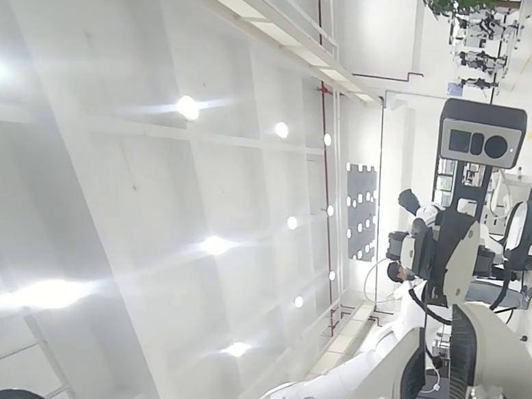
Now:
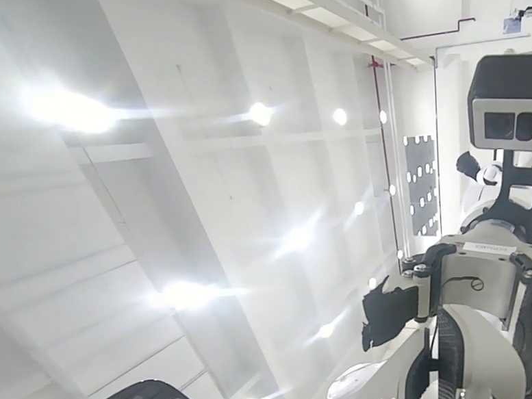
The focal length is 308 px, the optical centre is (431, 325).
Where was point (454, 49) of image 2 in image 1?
[403, 96]
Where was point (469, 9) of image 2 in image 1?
[418, 66]
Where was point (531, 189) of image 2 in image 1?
moved
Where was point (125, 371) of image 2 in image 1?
out of view
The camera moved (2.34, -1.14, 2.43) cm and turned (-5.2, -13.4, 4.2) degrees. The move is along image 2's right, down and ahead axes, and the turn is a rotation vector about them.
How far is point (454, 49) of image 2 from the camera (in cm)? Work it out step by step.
Match in image 1: (403, 96)
Lens distortion: small
Without the rotation = (403, 96) rotated by (5.2, 13.4, -4.2) degrees = (457, 50)
Shift in x = 457 - 454 = 3 px, too small to triangulate
Depth ≈ 601.3 cm
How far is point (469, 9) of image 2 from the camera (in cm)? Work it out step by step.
Match in image 1: (418, 66)
Lens distortion: small
Without the rotation = (418, 66) rotated by (5.2, 13.4, -4.2) degrees = (471, 10)
Shift in x = 471 - 469 = 2 px, too small to triangulate
Depth ≈ 568.4 cm
